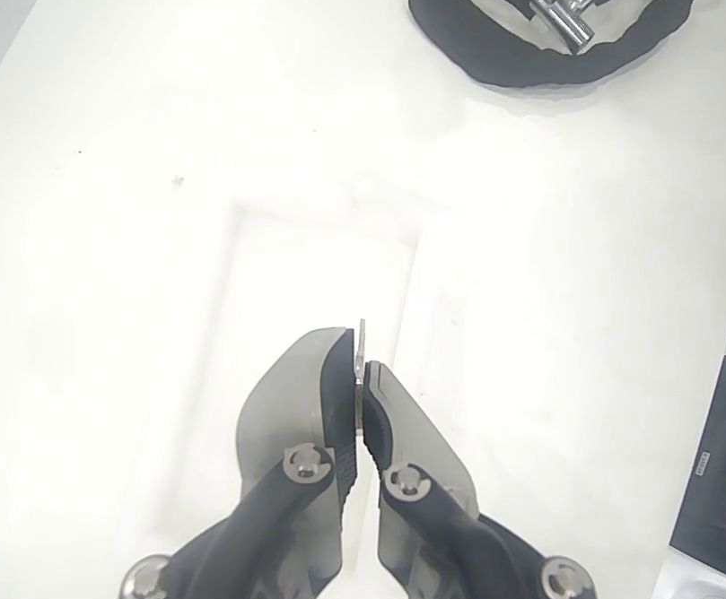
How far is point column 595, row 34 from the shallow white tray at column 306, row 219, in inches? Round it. The distance separating point column 595, row 34 and the shallow white tray at column 306, row 219 is roughly 11 in.
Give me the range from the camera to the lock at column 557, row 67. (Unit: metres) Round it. The distance from the camera to the lock at column 557, row 67 is 0.33 m.
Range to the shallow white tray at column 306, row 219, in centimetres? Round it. The camera is separated from the shallow white tray at column 306, row 219 by 32 cm.
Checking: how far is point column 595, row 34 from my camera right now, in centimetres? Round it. The camera is separated from point column 595, row 34 by 36 cm.
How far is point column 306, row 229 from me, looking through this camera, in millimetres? Measured from the camera, point column 306, row 229 is 318 mm away.
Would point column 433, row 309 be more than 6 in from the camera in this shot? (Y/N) Y
